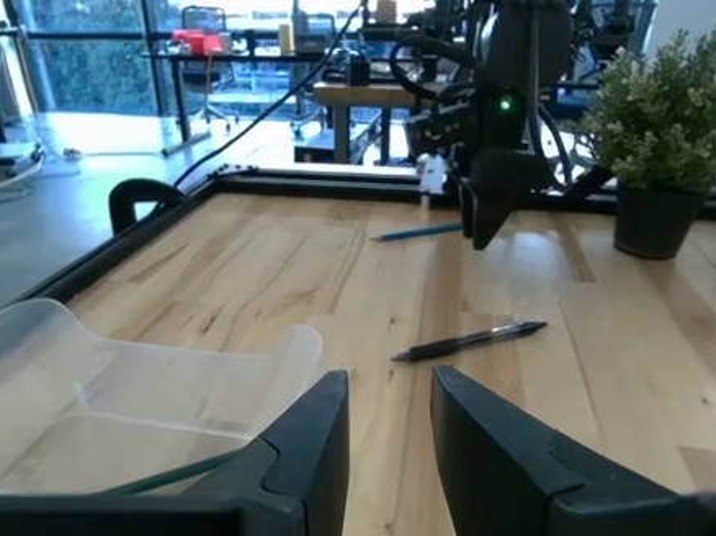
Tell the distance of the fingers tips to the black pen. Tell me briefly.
Distance from the claw tips to the black pen is estimated at 0.313 m.

